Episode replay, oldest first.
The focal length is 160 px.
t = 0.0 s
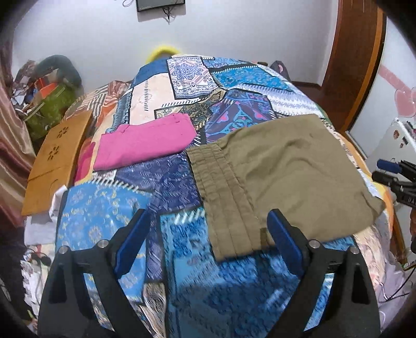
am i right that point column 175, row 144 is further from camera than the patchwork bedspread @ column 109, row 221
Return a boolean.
True
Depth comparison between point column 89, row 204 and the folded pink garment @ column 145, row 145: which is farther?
The folded pink garment @ column 145, row 145
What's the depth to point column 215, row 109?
Approximately 14.5 inches
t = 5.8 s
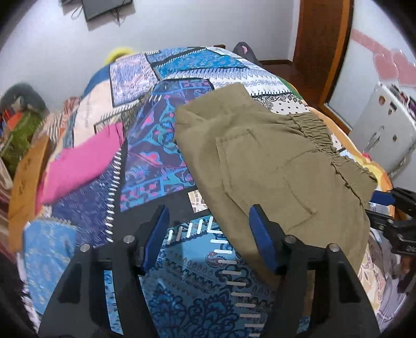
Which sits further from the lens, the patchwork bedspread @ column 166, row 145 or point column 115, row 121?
Point column 115, row 121
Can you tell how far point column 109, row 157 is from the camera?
Approximately 10.4 inches
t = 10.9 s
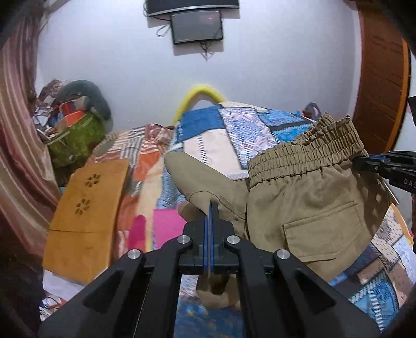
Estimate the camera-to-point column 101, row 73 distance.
Approximately 39.8 inches
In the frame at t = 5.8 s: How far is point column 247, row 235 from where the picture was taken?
Approximately 4.7 inches
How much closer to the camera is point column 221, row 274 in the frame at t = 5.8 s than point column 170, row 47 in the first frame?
40.5 inches
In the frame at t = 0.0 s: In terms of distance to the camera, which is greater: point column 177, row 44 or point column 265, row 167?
Point column 177, row 44
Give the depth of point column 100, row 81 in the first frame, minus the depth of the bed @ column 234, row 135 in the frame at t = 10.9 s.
23.1 inches
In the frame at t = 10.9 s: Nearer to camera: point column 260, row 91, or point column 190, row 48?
Point column 190, row 48
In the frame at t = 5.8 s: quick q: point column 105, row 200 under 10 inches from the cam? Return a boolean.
True
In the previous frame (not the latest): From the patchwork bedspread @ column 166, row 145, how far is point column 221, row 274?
Approximately 7.8 inches
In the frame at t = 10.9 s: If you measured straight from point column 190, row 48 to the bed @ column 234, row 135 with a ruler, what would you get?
Approximately 40.3 inches
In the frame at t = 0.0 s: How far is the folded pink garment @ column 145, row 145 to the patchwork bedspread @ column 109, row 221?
Approximately 7.4 inches
